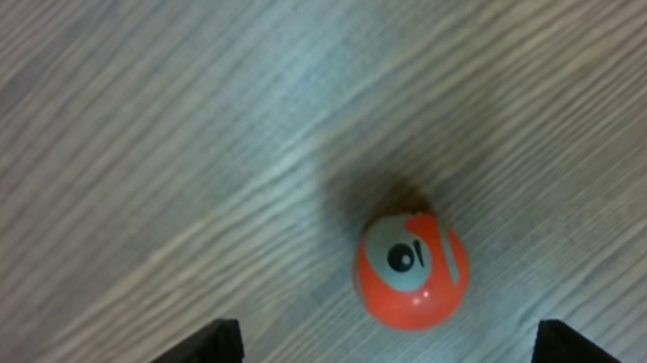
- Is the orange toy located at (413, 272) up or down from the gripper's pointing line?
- Down
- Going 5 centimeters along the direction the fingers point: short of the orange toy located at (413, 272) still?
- Yes
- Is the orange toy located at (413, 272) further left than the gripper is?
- No
